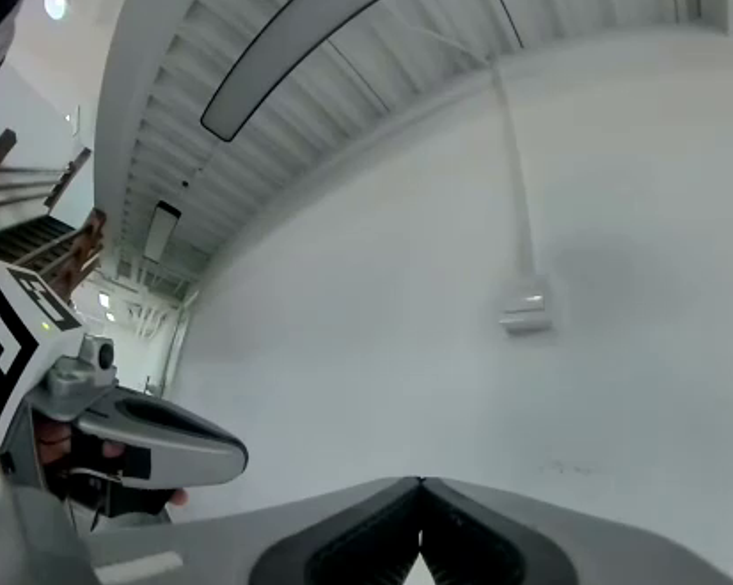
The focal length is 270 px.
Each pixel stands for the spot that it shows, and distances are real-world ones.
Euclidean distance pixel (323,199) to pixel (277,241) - 1.2ft
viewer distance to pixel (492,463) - 1.1ft
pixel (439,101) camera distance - 3.3ft
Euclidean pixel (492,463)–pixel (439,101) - 4.2ft
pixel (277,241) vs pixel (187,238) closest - Pixel (277,241)
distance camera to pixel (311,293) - 3.1ft
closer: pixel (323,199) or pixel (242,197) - Pixel (323,199)
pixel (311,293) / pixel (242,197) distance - 5.4ft
